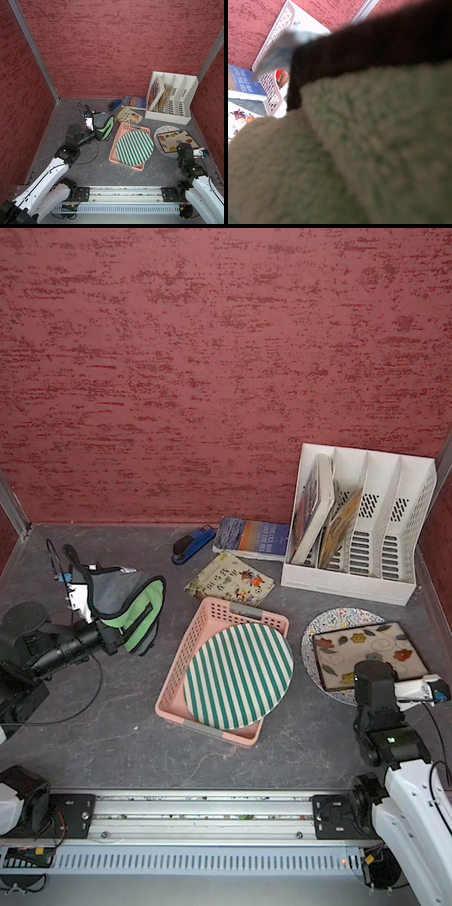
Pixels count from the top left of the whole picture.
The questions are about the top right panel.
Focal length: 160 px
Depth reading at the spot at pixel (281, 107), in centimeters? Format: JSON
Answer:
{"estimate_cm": 49.0}
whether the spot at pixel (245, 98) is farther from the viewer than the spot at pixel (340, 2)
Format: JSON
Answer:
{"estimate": false}
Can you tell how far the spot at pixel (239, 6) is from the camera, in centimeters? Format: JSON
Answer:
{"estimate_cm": 44.3}
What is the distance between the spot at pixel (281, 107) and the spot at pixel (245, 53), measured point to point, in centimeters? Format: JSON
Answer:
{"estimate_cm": 25.3}
